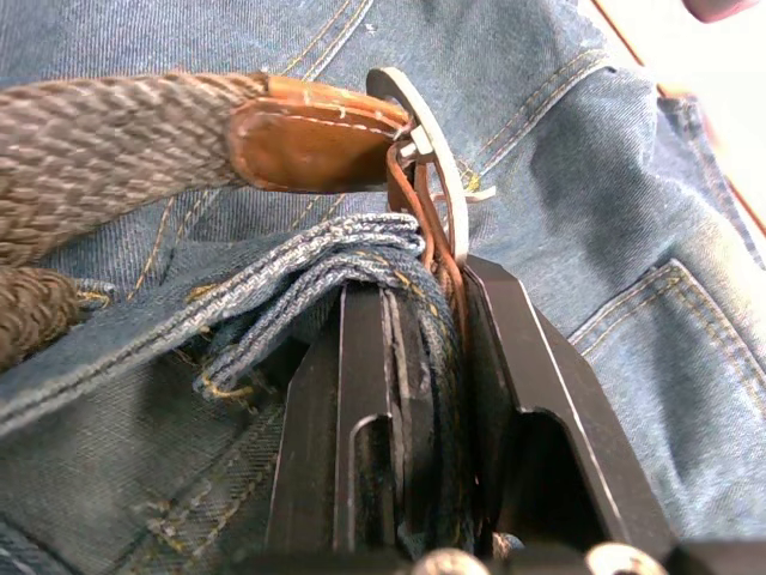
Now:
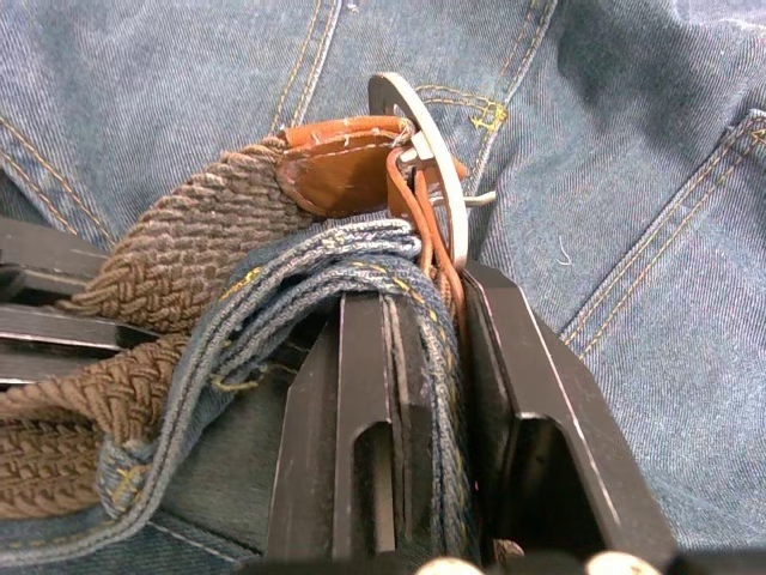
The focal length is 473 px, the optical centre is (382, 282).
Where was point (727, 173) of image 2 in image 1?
[640, 305]
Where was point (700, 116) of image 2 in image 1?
[634, 251]
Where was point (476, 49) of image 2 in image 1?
[468, 117]
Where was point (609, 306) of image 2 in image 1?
hidden
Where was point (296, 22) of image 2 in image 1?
[312, 16]
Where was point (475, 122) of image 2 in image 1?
hidden
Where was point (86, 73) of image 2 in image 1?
out of view
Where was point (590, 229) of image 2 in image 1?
hidden
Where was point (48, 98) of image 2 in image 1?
out of view
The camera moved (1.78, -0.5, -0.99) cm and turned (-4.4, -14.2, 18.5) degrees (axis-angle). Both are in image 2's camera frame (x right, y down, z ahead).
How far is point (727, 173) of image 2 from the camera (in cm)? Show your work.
Match in image 1: (640, 305)
Lens distortion: small
Without the rotation = (640, 305) rotated by (4.4, 14.2, -18.5) degrees = (806, 149)
Shift in x = 806 - 727 = 79 px
Pixels from centre = 806 - 382 = 424 px
Depth = (focal length × move right - pixels from centre × move ahead) / shift = (473 × 1.78 - 424 × (-0.99)) / 79 = (841.94 - (-419.76)) / 79 = 1261.7 / 79 = 16.0 cm
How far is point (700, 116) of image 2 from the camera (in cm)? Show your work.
Match in image 1: (634, 251)
Lens distortion: small
Without the rotation = (634, 251) rotated by (4.4, 14.2, -18.5) degrees = (779, 89)
Shift in x = 779 - 700 = 79 px
Pixels from centre = 779 - 382 = 397 px
Depth = (focal length × move right - pixels from centre × move ahead) / shift = (473 × 1.78 - 397 × (-0.99)) / 79 = (841.94 - (-393.03)) / 79 = 1234.97 / 79 = 15.6 cm
